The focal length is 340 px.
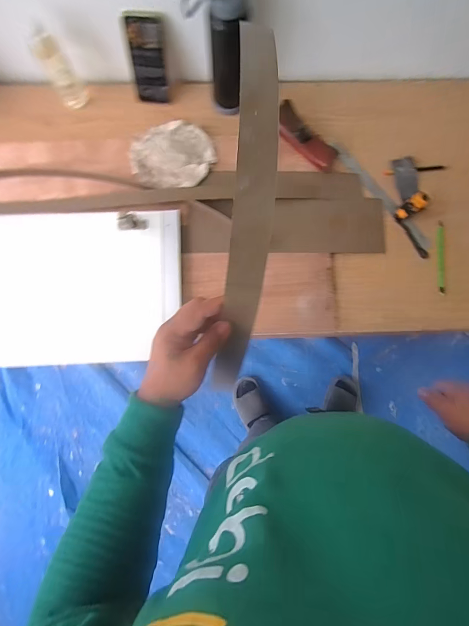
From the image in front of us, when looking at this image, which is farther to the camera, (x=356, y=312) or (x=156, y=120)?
(x=156, y=120)

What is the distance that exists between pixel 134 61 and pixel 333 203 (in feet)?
1.716

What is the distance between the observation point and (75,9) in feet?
2.101

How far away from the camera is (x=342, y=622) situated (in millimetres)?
169

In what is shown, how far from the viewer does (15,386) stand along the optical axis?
1.282 meters

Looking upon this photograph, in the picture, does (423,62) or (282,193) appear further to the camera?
(423,62)

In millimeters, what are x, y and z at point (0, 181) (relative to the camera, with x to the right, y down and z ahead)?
(-522, -293, 747)

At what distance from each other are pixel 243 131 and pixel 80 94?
65.9 cm

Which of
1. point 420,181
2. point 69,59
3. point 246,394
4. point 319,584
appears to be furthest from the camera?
point 246,394

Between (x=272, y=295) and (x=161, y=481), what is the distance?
0.457m

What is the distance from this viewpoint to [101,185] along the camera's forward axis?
76.0cm

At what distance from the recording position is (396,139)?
31.33 inches

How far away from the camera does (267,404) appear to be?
1.290m

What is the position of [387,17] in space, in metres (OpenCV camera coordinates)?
(0.356, -0.688, 0.782)

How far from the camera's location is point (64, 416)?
1.287 metres

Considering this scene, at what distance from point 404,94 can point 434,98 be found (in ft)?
0.214

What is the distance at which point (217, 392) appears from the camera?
4.208ft

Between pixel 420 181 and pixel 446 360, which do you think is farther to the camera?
pixel 446 360

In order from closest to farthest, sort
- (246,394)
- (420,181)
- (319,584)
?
(319,584) → (420,181) → (246,394)

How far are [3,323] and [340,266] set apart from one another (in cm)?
141.4

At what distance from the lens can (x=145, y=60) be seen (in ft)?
2.338

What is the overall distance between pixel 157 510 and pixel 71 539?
0.280 feet

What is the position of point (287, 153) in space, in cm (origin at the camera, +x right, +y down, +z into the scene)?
(12.9, -38.8, 81.5)
